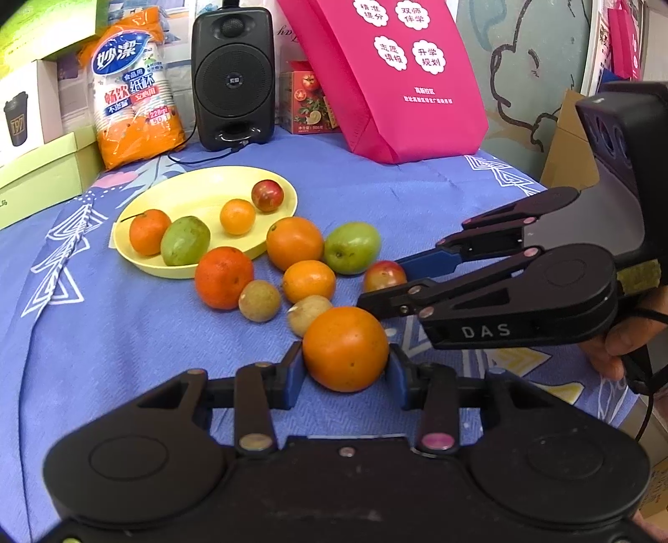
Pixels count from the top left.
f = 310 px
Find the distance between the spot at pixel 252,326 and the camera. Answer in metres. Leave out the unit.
0.184
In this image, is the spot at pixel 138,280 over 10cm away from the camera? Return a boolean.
True
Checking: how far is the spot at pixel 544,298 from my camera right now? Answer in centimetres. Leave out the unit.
9.4
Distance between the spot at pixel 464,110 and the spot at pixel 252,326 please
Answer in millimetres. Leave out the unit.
516
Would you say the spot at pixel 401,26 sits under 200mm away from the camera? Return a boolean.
False
